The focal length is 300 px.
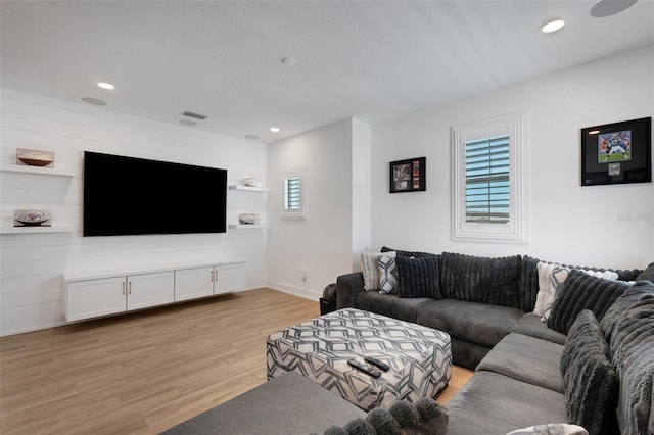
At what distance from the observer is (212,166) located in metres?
4.76

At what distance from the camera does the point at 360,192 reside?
164 inches

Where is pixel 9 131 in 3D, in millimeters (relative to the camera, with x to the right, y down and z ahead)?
(-3449, -939, 3221)

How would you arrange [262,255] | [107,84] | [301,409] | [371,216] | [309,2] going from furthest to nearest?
[262,255], [371,216], [107,84], [309,2], [301,409]

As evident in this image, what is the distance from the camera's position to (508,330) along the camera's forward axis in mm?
2217

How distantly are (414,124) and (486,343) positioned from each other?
8.82 feet

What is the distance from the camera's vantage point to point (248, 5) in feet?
6.44

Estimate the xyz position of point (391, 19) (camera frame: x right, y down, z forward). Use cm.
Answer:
(46, -140, 210)

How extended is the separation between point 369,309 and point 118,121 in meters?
3.97

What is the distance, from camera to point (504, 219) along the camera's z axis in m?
3.11

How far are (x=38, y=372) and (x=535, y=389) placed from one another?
351 cm

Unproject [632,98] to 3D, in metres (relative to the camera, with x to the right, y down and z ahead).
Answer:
(2.53, -0.99, 2.46)

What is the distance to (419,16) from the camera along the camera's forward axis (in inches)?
81.7

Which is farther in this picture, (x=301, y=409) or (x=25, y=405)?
(x=25, y=405)

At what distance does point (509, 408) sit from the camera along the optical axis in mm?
1228

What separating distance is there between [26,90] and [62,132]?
493 mm

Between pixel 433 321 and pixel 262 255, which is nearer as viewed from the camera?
pixel 433 321

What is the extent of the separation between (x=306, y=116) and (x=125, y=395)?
3.45m

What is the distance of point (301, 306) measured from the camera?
420cm

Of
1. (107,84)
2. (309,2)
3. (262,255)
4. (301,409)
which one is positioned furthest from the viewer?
(262,255)

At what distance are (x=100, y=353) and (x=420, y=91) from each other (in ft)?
13.5

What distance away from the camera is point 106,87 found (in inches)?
124
